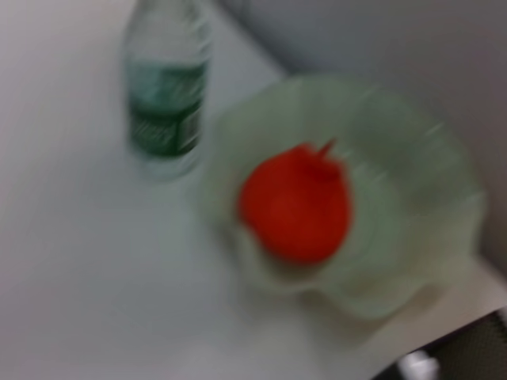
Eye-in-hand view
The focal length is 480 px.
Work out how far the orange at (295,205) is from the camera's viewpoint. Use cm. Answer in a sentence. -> The distance between the lens and the orange at (295,205) is 34.1 cm.
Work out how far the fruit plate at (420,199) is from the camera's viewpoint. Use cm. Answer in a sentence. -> The distance between the lens and the fruit plate at (420,199) is 40.8 cm.
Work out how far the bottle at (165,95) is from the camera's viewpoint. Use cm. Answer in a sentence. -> The distance between the lens and the bottle at (165,95) is 32.9 cm.
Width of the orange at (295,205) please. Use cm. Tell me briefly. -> The width of the orange at (295,205) is 8.4 cm.
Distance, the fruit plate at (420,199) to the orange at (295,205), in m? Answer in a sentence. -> The direct distance between the fruit plate at (420,199) and the orange at (295,205) works out to 0.130 m.
